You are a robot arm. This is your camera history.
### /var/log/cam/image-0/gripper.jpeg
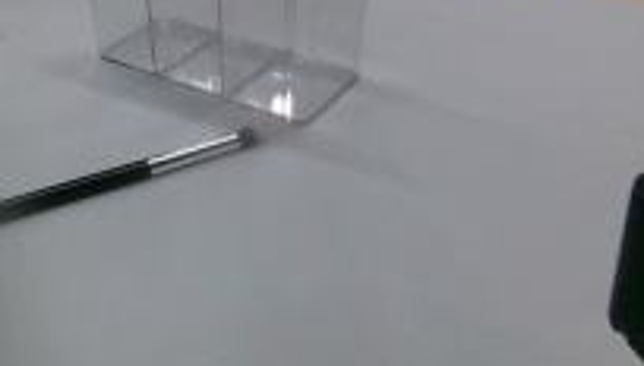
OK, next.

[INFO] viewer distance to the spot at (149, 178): 11 inches
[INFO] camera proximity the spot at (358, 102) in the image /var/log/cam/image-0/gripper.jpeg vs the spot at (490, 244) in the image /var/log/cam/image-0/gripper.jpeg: The spot at (490, 244) in the image /var/log/cam/image-0/gripper.jpeg
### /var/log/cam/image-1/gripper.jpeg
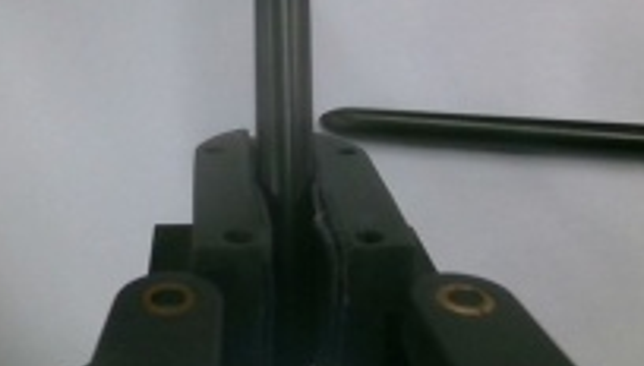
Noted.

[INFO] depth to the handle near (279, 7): 4 inches
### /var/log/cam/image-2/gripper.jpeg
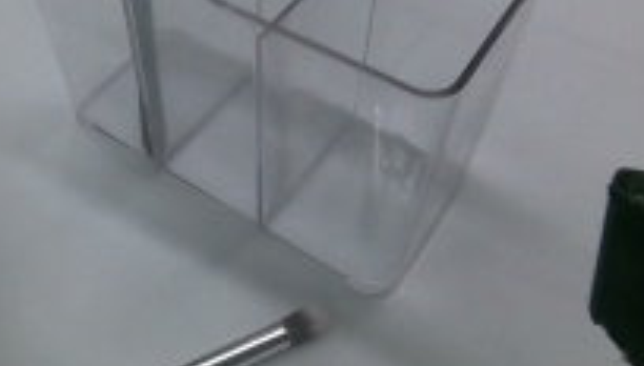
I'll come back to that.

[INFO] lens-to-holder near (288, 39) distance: 6 inches
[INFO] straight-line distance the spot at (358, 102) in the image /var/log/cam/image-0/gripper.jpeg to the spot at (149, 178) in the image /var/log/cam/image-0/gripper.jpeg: 4 inches
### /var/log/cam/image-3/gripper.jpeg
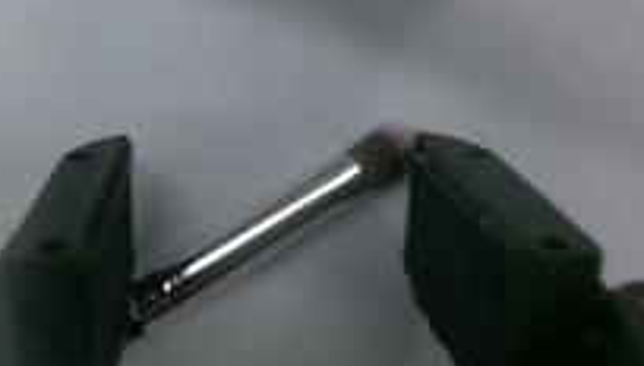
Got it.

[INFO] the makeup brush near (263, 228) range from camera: 4 inches
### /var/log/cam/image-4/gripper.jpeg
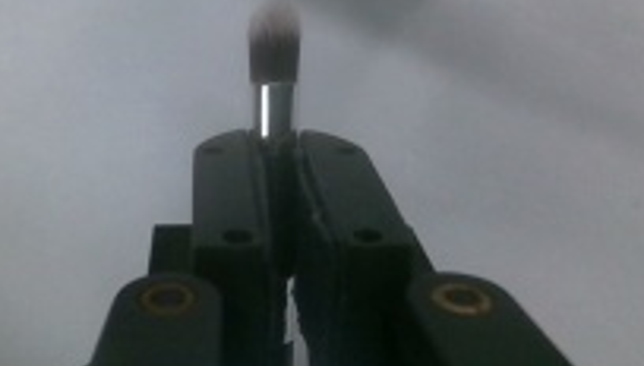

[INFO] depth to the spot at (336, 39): 6 inches
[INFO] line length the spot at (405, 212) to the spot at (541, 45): 2 inches
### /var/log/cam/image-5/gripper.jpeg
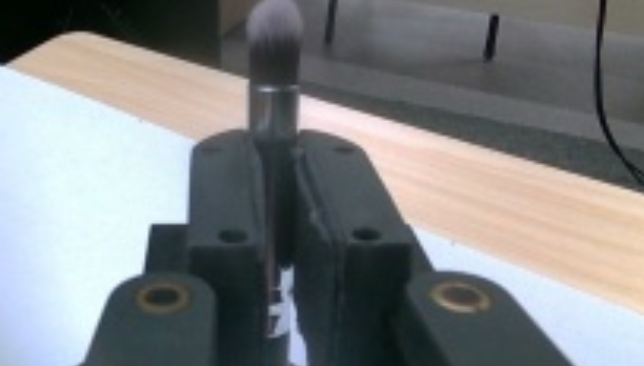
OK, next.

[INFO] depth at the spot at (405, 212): 15 inches
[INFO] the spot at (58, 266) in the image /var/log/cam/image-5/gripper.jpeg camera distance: 12 inches
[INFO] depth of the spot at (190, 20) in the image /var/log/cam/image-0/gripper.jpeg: 12 inches
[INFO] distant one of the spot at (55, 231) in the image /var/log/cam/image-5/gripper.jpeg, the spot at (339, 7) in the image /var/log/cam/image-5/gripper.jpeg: The spot at (339, 7) in the image /var/log/cam/image-5/gripper.jpeg
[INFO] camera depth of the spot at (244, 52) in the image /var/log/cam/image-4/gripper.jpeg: 6 inches
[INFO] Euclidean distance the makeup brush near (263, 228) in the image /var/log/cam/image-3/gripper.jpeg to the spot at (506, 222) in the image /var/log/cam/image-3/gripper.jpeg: 2 inches
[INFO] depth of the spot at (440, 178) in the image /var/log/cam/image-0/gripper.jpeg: 11 inches
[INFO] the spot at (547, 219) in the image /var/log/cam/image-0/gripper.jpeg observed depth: 10 inches
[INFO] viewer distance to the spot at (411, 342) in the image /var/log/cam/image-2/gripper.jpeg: 8 inches
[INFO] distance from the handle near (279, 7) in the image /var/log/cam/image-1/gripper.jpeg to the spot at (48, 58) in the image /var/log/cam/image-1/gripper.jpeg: 5 inches
